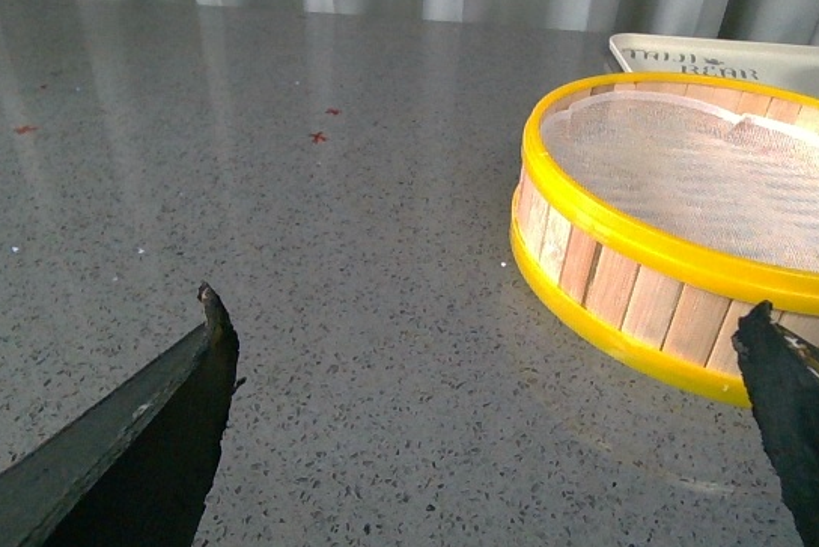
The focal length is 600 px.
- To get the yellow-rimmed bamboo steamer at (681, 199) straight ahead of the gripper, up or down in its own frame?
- Move down.
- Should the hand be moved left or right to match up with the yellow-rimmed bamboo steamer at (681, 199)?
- The answer is right.
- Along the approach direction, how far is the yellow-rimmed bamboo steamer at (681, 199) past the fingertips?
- That'd be 21.0 cm.
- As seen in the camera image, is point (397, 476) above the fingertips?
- No.
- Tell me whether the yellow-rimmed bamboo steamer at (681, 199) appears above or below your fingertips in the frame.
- In the frame, the yellow-rimmed bamboo steamer at (681, 199) is above the fingertips.
